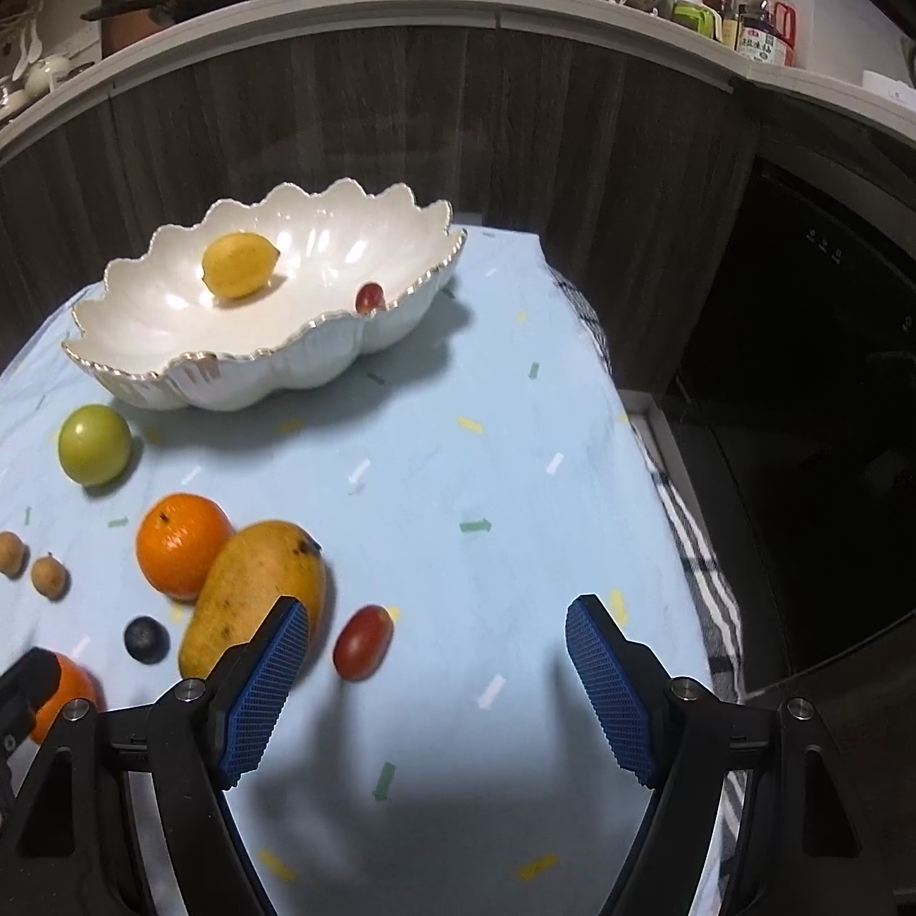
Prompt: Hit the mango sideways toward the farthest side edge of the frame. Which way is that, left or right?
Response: right

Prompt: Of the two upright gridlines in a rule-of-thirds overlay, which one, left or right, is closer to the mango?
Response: left

